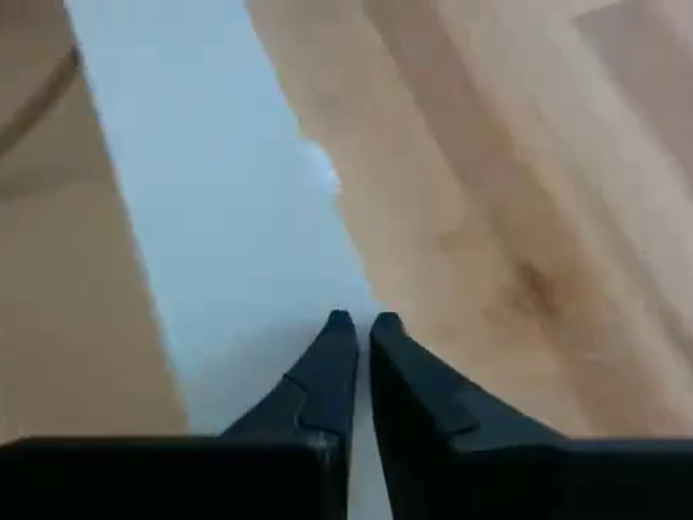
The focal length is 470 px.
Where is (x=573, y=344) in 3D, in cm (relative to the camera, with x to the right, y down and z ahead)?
(7.6, 2.8, 16.1)

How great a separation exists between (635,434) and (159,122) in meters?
0.180

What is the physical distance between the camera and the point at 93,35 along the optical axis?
14.4 centimetres

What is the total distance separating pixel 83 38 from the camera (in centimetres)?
14.3

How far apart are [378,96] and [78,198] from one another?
4.51 inches

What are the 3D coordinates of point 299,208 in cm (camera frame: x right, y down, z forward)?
(-1.4, -1.5, 13.5)

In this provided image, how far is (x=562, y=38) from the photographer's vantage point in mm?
201

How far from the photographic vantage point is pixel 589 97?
193 mm

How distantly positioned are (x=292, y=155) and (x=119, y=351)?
0.081 meters

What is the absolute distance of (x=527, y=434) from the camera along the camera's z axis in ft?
0.193

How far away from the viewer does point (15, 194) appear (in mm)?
151

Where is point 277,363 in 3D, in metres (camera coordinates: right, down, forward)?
(-0.018, 0.027, 0.121)

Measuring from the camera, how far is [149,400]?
0.138 meters

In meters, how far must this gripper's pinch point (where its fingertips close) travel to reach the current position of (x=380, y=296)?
0.048

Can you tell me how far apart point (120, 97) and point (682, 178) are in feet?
0.675

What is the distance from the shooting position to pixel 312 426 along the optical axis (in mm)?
59

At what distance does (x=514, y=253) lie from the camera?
16.8cm

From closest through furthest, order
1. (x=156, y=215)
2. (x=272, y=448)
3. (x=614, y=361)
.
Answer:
(x=272, y=448), (x=156, y=215), (x=614, y=361)

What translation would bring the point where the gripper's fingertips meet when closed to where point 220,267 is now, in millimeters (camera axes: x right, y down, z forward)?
(-40, -17, 20)

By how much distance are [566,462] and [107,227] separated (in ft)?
0.502

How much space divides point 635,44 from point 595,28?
18 mm

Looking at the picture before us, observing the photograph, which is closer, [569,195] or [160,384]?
[160,384]

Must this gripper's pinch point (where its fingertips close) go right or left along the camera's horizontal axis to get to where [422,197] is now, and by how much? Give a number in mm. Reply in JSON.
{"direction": "right", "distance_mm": 23}

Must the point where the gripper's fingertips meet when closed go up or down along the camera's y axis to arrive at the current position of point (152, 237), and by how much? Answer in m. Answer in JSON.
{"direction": "up", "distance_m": 0.025}

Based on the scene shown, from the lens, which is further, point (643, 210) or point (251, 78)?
point (643, 210)

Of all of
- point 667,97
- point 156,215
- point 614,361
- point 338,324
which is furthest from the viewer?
point 667,97

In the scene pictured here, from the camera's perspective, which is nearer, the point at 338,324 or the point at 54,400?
the point at 338,324
